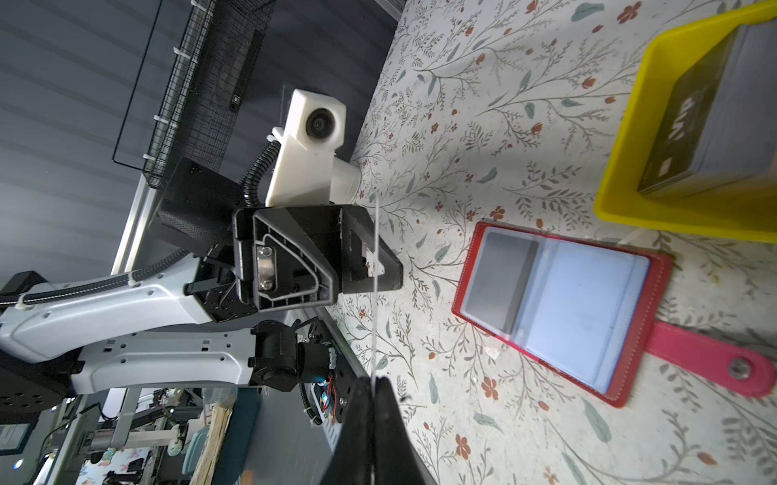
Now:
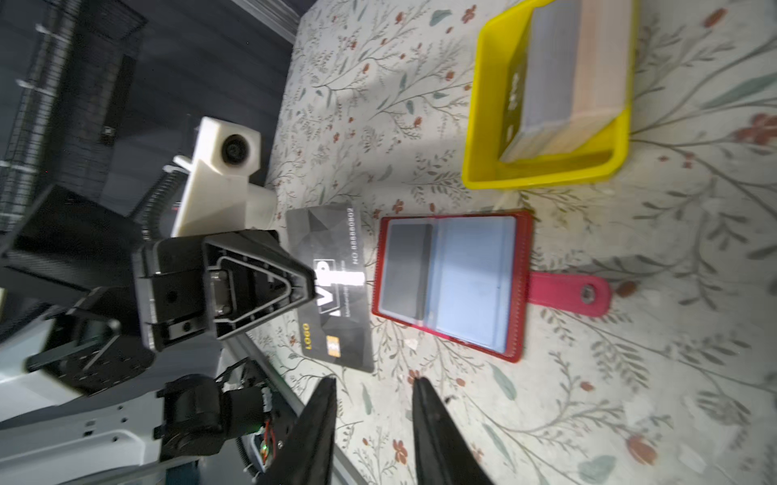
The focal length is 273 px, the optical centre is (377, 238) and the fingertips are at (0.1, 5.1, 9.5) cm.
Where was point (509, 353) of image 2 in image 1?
[611, 396]
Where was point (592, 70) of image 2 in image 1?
out of view
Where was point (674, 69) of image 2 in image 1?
out of view
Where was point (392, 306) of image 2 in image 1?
[476, 312]
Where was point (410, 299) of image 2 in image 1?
[500, 310]
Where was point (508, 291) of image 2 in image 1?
[623, 334]
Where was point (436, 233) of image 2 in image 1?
[541, 252]
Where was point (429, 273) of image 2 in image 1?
[526, 290]
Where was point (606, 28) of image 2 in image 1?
out of view
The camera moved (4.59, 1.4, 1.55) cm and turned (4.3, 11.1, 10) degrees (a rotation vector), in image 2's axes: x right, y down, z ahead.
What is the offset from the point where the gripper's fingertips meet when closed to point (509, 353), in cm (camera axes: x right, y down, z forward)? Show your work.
In image 1: (611, 396)
Lens distortion: small
Without the rotation = (611, 396) rotated by (-4.3, -11.1, -10) degrees = (560, 365)
Parallax in x = 560 - 509 = 51 px
Pixels from centre = 560 - 377 = 183 px
Depth = (focal length · move right - pixels from centre · move ahead) / parallax = (273 · 4.59 - 183 · 1.55) / 51 = (1253.07 - 283.65) / 51 = 969.42 / 51 = 19.0 cm
Right of the camera ≈ 9.2 cm
Down from the camera ≈ 7.4 cm
Offset = (right, down, depth) - fingertips = (9.2, 7.4, 19.0) - (0.1, 5.1, 9.5) = (9.1, 2.3, 9.5) cm
Between the fingers? no
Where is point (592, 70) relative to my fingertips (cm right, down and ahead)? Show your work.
In image 1: out of view, so can't triangulate
Depth ≈ 15.3 cm
Right of the camera ≈ 12.2 cm
Down from the camera ≈ -8.8 cm
Offset = (right, down, depth) - fingertips = (12.2, -8.8, 15.3) - (0.1, 5.1, 9.5) = (12.1, -13.9, 5.8) cm
Between the fingers? no
